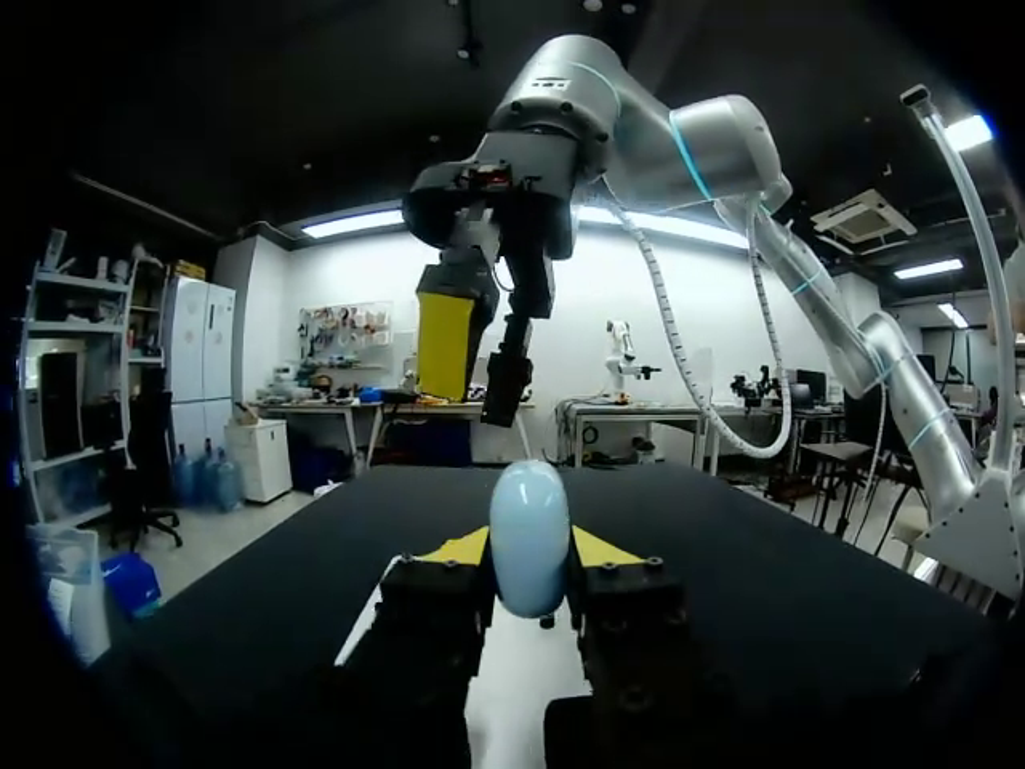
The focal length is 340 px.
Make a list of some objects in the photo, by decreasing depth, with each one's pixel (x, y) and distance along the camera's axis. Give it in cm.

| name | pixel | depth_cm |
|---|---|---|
| tool pegboard | [351, 332] | 295.5 |
| computer monitor | [815, 382] | 289.7 |
| white workbench | [470, 410] | 255.2 |
| white workbench | [582, 415] | 225.8 |
| computer monitor | [799, 393] | 214.4 |
| white drawer cabinet | [260, 452] | 187.9 |

